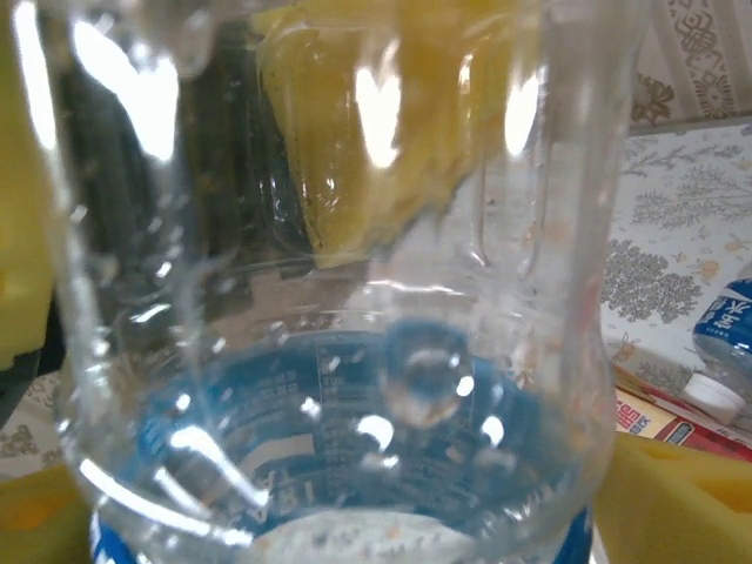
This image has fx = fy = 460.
* **axial distance tip to the white cap seen at <703, 393> (centimetres):** 16
* **axial distance tip to the blue label seen at <726, 320> (centimetres):** 18
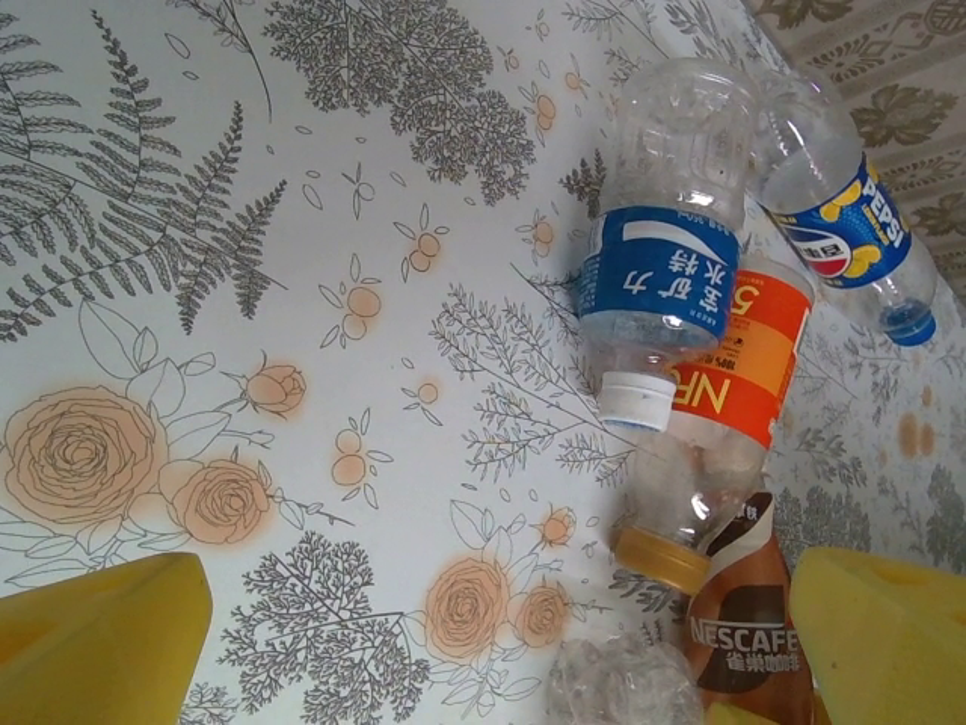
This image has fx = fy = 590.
* **axial distance tip to the blue-labelled bottle seen at <661, 263> (centimetres):** 16
* **axial distance tip to the orange-label bottle seen at <735, 385> (centimetres):** 16
